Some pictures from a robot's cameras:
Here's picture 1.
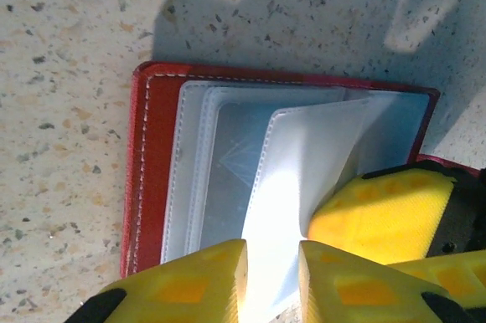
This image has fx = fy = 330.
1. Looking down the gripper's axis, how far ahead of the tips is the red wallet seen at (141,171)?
About 7 mm
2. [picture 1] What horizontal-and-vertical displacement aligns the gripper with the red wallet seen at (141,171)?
Left 36 mm / up 24 mm
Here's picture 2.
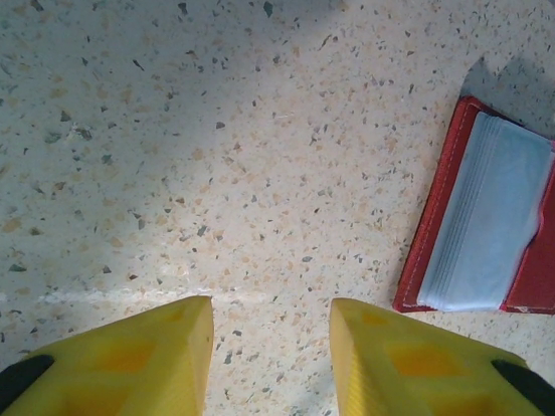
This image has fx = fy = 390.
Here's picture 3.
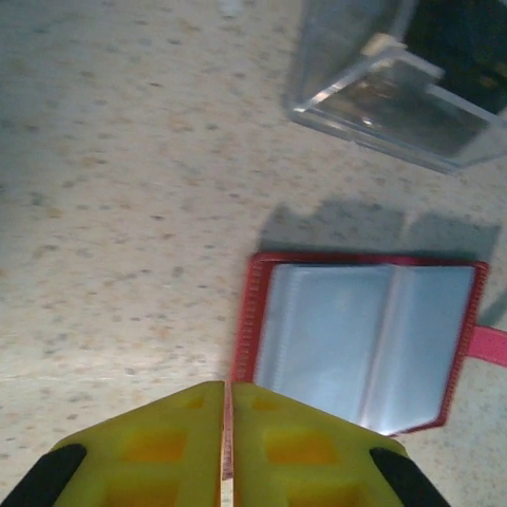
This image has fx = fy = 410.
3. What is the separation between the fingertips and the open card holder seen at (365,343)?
About 123 mm
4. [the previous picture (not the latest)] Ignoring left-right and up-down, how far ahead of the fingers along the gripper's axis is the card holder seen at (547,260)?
About 126 mm
